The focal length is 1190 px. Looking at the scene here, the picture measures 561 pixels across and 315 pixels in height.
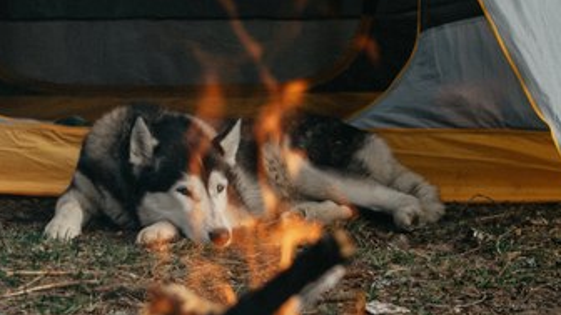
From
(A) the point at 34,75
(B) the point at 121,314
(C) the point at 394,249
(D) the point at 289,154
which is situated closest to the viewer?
(B) the point at 121,314

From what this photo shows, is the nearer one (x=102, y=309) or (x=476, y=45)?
(x=102, y=309)

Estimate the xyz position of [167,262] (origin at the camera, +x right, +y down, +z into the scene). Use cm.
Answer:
(-43, 41, 458)

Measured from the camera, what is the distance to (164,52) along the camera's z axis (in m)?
7.03

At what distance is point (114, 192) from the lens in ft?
17.1

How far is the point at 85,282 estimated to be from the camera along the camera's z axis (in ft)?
13.7

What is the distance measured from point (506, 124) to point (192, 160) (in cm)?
146

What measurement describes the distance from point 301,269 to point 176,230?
3.37m

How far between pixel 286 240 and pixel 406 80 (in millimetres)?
3777

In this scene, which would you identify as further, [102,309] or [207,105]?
[207,105]

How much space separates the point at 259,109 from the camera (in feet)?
21.0

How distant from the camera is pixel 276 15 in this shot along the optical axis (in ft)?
23.4

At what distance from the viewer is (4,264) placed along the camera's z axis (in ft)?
14.3

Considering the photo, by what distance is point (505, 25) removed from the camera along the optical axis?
15.4 ft

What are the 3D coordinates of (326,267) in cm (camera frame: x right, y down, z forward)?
(6, 16, 171)

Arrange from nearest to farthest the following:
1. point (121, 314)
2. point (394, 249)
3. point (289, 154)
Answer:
point (121, 314) < point (394, 249) < point (289, 154)

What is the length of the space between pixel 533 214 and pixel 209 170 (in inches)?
56.2

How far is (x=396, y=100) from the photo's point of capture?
19.1ft

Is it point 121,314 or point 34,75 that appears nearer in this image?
point 121,314

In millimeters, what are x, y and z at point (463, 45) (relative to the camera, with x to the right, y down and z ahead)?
(868, -534, 5774)

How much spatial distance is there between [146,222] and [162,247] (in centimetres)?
33

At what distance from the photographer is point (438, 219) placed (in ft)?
17.3

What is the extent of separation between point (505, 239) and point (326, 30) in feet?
7.88
